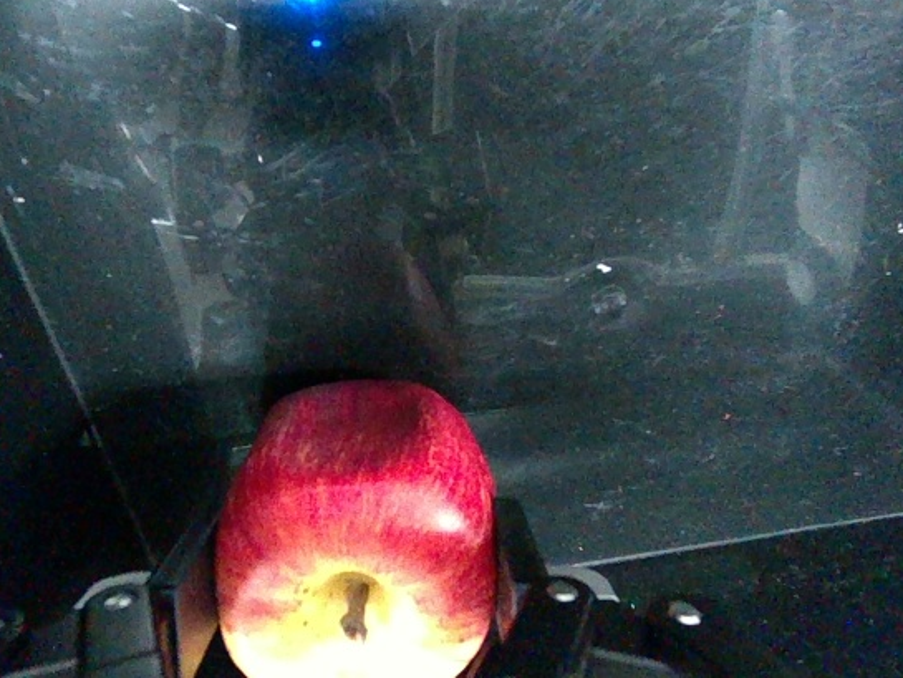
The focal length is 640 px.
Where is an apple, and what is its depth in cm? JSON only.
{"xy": [357, 532], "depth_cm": 12.6}
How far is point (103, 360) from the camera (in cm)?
17.4
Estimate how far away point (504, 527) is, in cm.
13.9
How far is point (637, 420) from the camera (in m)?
0.20
